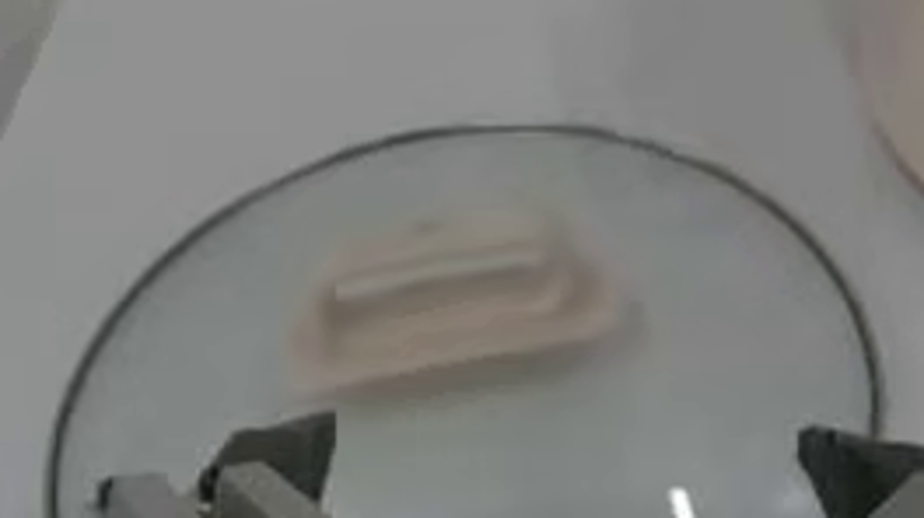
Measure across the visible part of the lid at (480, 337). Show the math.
True size: about 27.6 cm
Edge pixels: (93, 343), (867, 332)
Apparent size = sqrt((867 - 93)^2 + (343 - 332)^2) = 774 px
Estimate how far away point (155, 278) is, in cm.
45.2
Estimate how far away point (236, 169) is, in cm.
50.6
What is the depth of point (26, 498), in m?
0.376
